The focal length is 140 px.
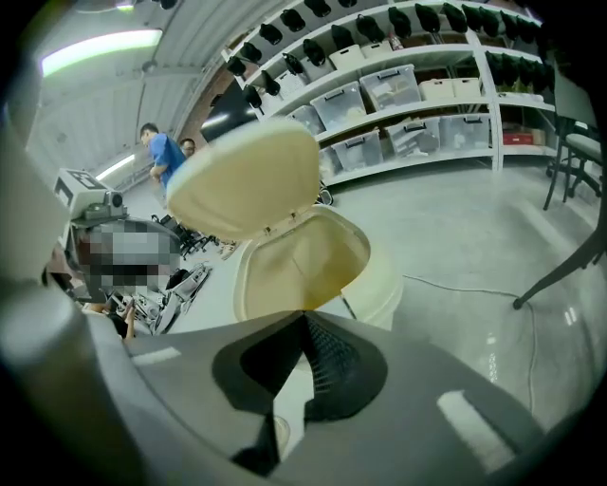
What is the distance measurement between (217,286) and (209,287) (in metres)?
0.150

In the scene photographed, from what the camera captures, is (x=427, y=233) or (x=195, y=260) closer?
(x=427, y=233)

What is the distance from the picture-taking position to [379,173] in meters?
1.452

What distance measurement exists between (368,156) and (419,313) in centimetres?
123.8

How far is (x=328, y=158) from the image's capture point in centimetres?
126.7

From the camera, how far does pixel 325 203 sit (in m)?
1.185

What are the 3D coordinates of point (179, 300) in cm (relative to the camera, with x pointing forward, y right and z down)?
(104.5, -119.7, 55.1)

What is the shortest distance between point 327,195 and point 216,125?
1960mm

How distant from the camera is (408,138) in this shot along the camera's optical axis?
83.8 cm

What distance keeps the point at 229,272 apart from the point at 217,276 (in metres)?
0.181

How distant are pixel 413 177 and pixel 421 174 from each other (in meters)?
0.097

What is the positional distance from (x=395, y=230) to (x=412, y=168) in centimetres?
105.7

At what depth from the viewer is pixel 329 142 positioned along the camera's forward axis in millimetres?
1182

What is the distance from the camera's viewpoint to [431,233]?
1.909ft

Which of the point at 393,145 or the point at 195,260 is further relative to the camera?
the point at 195,260

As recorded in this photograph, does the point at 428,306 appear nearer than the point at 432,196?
Yes

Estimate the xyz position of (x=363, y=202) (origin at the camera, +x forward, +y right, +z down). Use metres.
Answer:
(1.108, 0.472, -0.325)

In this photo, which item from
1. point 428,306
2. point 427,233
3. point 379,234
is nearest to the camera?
point 428,306

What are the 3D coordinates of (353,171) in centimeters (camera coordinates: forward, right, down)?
(124.4, 44.7, -67.3)

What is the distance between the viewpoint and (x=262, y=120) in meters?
1.141

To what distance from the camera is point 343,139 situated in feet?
3.630

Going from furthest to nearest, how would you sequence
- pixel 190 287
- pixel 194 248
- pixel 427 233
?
1. pixel 194 248
2. pixel 190 287
3. pixel 427 233

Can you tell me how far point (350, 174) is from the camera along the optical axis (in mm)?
1255
